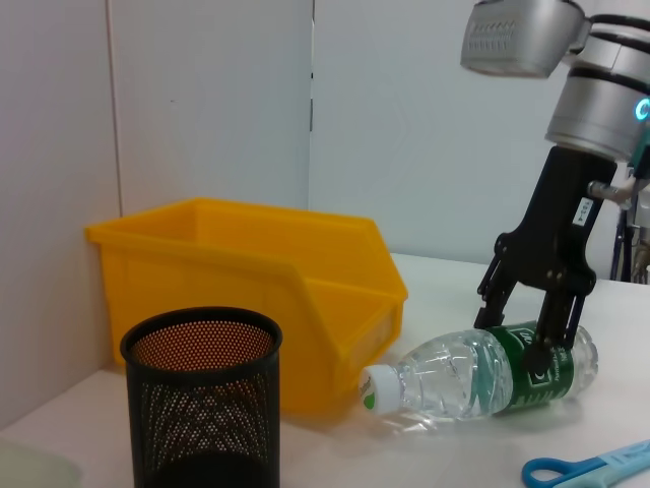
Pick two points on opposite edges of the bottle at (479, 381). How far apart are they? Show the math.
Real span ≈ 5.9 cm
Edge pixels: (472, 330), (485, 416)
Span in pixels = √((485 − 472)² + (416 − 330)²) = 87 px
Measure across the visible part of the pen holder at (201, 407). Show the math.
Real span ≈ 7.6 cm
Edge pixels: (128, 397), (279, 397)
Span in pixels = 279 − 128 = 151 px
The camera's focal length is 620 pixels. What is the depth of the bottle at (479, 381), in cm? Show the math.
Depth = focal length × real span ÷ span in pixels = 620 × 5.9 ÷ 87 = 42.0 cm
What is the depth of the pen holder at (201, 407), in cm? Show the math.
Depth = focal length × real span ÷ span in pixels = 620 × 7.6 ÷ 151 = 31.2 cm
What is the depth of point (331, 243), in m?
0.524
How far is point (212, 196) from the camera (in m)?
0.634
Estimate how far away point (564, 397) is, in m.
0.456
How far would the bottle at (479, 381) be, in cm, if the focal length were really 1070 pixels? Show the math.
Depth = focal length × real span ÷ span in pixels = 1070 × 5.9 ÷ 87 = 72.6 cm
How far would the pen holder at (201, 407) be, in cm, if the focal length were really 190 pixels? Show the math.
Depth = focal length × real span ÷ span in pixels = 190 × 7.6 ÷ 151 = 9.6 cm
